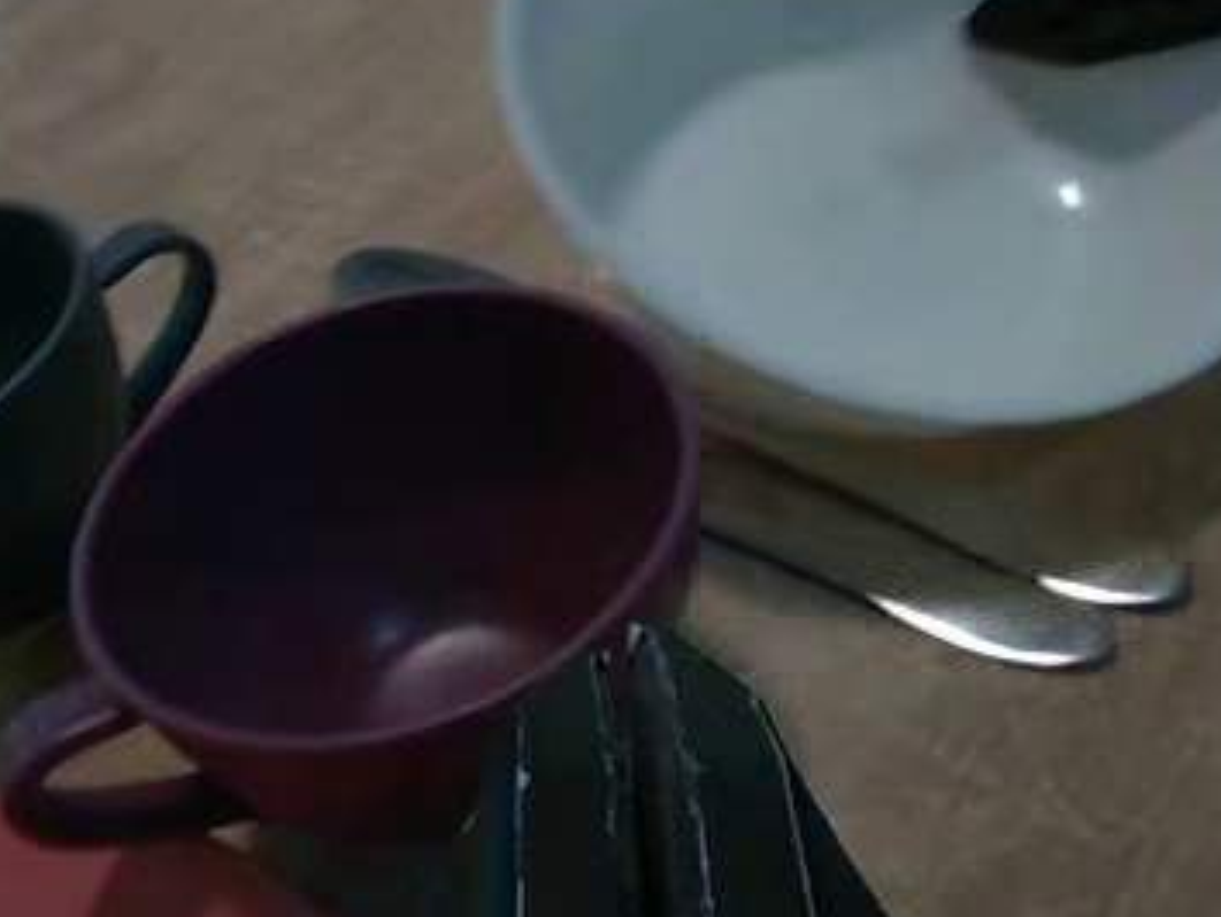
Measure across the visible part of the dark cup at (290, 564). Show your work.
Physical span ≈ 9.6 cm
Edges: (73, 569), (690, 557)
Apparent span = √((690 - 73)² + (569 - 557)²) = 617 px
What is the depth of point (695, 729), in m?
0.086
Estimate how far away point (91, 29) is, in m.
0.528
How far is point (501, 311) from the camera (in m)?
0.248
